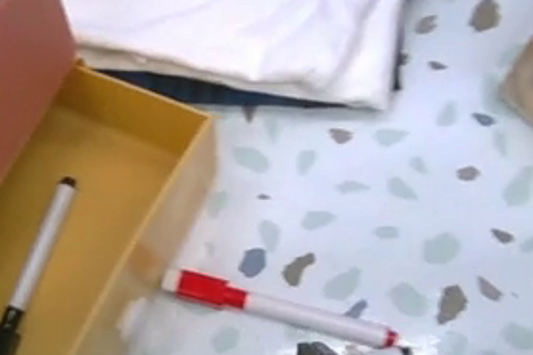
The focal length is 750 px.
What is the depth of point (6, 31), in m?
0.266
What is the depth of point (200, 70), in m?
0.371
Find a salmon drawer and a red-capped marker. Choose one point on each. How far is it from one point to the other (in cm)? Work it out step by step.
Salmon drawer: pixel (137, 150), depth ≈ 38.9 cm
Red-capped marker: pixel (192, 284), depth ≈ 35.8 cm
Difference in the image plane ≈ 7.3 cm
Depth difference = 38.9 − 35.8 = 3.1 cm
Distance = √(difference in the image plane² + depth difference²) = √(7.3² + 3.1²) = 7.9 cm
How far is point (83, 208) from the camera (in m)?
0.382
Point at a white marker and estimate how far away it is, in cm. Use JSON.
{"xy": [0, 346], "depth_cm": 35.1}
